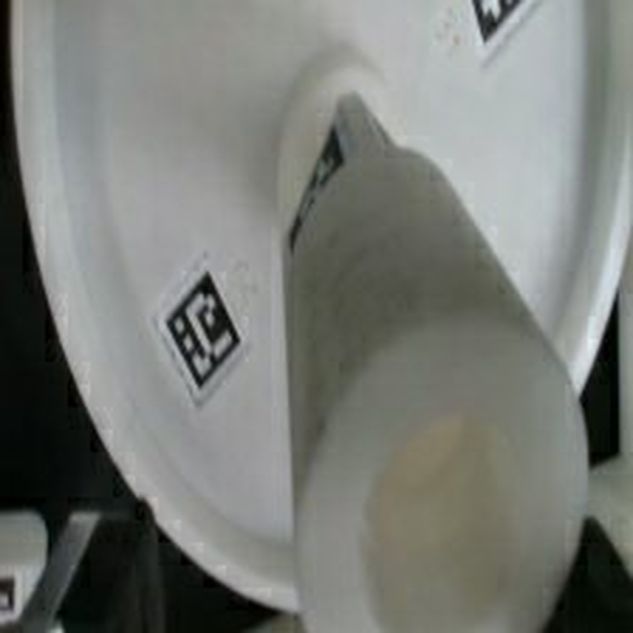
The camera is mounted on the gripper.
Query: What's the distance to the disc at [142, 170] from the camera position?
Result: Approximately 6.1 inches.
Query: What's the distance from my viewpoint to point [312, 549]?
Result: Approximately 2.8 inches.
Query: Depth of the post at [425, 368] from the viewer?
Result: Approximately 2.5 inches.
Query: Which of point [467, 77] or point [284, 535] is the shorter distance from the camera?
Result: Point [467, 77].
